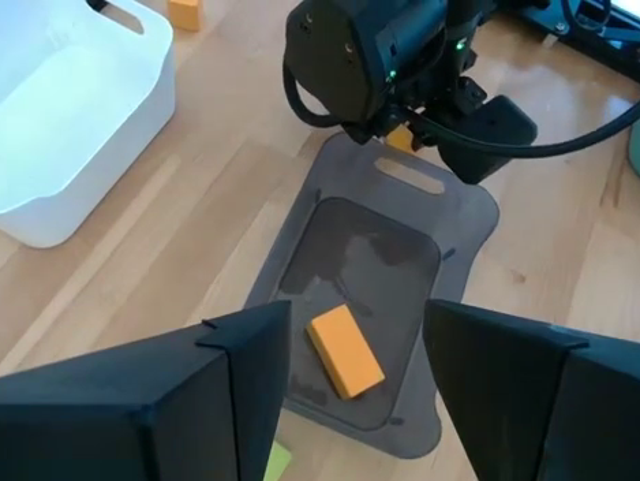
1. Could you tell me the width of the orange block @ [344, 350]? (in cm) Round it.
3 centimeters
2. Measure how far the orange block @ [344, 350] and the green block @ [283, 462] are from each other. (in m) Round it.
0.09 meters
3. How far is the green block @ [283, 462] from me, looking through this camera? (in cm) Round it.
30 centimeters
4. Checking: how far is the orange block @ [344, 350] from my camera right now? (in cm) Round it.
32 centimeters
